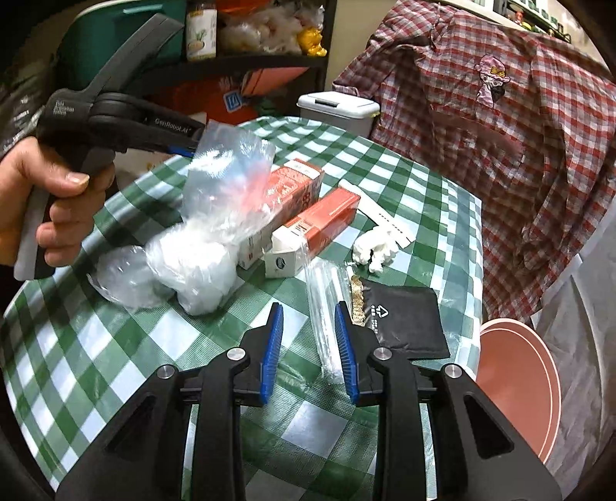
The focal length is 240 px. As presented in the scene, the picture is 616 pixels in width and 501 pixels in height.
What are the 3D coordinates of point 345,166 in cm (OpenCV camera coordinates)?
(5.8, -13.2, 34.2)

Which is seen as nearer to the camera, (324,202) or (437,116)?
(324,202)

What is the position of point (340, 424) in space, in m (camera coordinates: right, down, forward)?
(0.021, 0.111, 0.123)

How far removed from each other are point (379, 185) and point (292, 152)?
0.146 metres

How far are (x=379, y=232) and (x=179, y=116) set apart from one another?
18.9cm

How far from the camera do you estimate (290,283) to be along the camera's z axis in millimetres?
194

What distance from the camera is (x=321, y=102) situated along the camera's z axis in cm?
53.4

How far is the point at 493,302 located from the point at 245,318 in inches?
26.51

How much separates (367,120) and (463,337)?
658 millimetres

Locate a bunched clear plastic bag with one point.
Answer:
(208, 238)

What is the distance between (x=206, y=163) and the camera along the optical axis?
12.3 cm

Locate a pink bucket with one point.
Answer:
(516,385)

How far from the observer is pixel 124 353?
5.02 inches

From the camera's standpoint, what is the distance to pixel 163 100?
348mm

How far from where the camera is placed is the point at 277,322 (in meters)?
0.104

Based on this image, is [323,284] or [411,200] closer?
[323,284]

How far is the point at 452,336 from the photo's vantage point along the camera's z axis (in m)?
0.168

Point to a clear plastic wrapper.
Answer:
(325, 308)

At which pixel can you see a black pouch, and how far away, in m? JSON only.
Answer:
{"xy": [404, 319], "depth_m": 0.174}

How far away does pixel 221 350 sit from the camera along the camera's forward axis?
0.149 m

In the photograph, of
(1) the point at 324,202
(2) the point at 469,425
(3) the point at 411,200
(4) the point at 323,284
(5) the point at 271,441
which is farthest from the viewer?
(3) the point at 411,200
